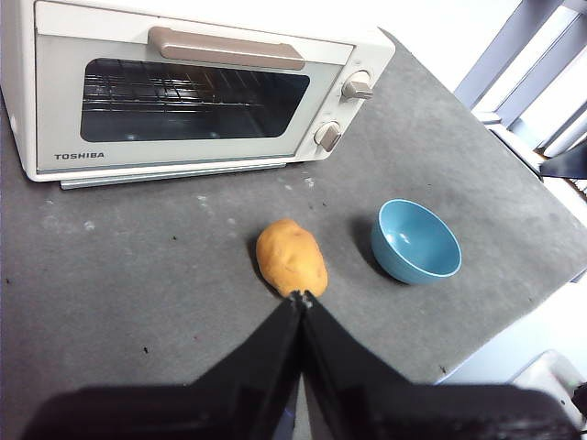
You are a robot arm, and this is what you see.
Looking through the camera, the point at [318, 281] is about 43.2cm away.
From where the picture was taken, the point at [455, 303] is about 55.5cm away.
In the real scene, the point at [295, 390] and the point at [455, 303] are separated by 49.9cm, point to point.
In this image, the point at [258, 178] is behind the point at [83, 162] by roughly 15.7cm.
The camera sees the point at [148, 171] at a depth of 43.7cm.
Relative to the camera, the point at [179, 46] sits at a depth of 31.0cm.
From the point at [148, 171] to the point at [179, 46] it is 16.5cm.
